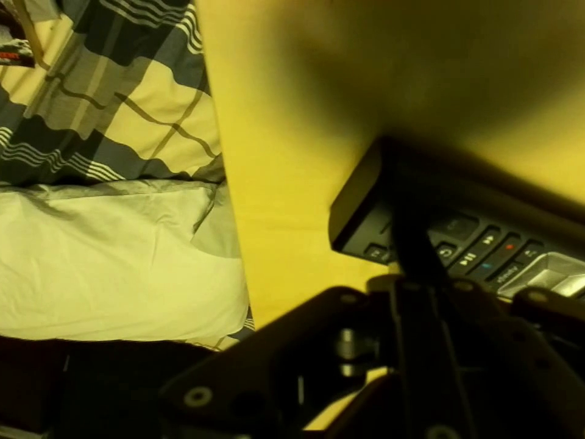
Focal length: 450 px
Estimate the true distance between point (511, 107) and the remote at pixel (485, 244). About 5.3 centimetres.
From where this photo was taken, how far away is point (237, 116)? That's 16.7 centimetres.
